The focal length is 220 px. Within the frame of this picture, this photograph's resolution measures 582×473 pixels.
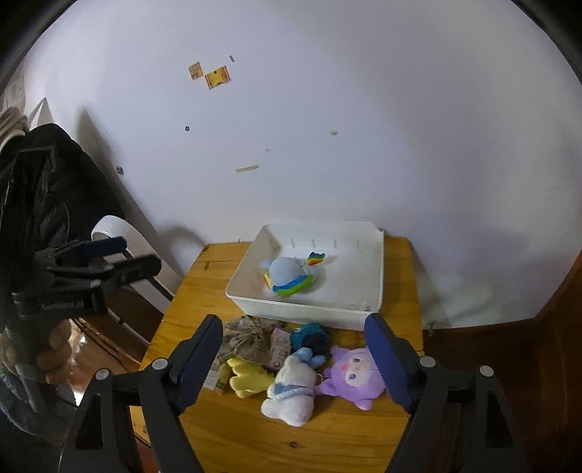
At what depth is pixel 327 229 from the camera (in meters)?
0.56

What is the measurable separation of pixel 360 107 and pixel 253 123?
23.8cm

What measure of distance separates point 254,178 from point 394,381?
0.56 m

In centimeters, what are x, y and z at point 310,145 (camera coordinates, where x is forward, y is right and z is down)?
(46.4, 4.0, -23.8)

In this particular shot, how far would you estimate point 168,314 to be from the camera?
55.8 cm

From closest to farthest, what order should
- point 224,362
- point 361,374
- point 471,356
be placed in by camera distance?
point 361,374 < point 224,362 < point 471,356

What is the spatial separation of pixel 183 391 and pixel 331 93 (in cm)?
49.2

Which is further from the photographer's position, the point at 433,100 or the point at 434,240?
the point at 434,240

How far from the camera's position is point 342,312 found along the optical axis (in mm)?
355

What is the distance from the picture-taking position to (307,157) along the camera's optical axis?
489mm

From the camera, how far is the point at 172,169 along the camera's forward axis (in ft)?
1.87

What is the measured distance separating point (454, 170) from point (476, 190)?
9.1 cm

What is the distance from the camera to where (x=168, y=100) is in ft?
1.37

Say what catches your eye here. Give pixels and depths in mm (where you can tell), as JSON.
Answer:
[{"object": "dark teal plush", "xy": [311, 336], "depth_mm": 372}, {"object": "white tray", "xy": [376, 262]}, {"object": "yellow plush", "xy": [249, 376], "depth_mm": 338}, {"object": "purple plush", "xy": [353, 373], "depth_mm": 287}, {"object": "plaid bow", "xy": [245, 340], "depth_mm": 369}, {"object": "small wooden table", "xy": [204, 287], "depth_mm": 606}]

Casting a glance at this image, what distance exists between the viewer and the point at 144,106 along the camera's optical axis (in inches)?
16.86

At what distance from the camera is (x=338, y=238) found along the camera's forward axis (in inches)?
22.38

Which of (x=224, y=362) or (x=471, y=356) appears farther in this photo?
(x=471, y=356)

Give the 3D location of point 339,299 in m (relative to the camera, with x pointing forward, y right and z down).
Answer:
(0.463, 0.098, 0.101)
